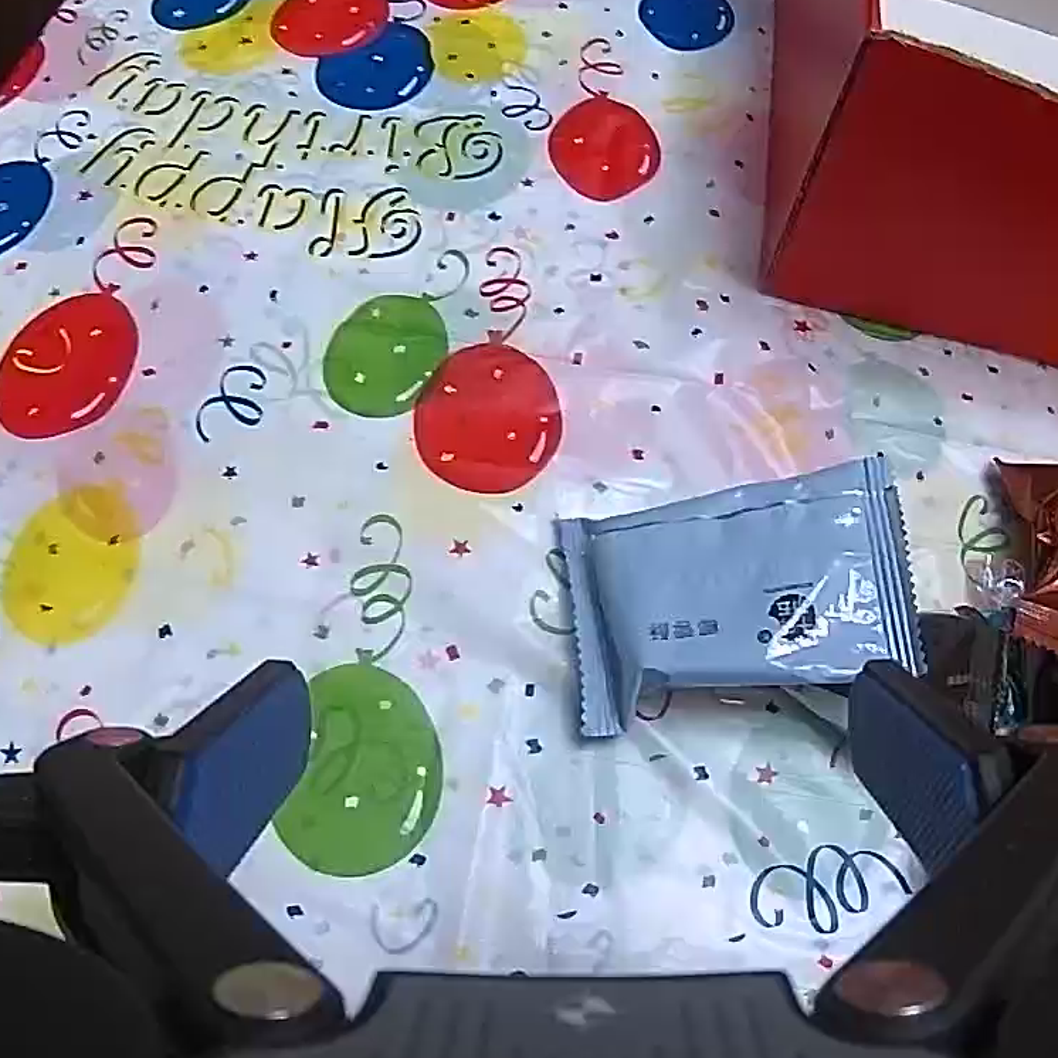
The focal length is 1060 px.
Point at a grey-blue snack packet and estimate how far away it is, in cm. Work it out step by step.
Location: (777, 583)
Edges: (575, 630), (907, 562)
Size in pixels = sqrt((907 - 575)^2 + (630 - 562)^2) = 339 px
True size: about 8.4 cm
Depth = focal length * true size / size in pixels = 1060 * 8.4 / 339 = 26.3 cm
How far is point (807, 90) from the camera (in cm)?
31.2
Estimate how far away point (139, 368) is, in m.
0.292
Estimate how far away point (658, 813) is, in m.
0.247
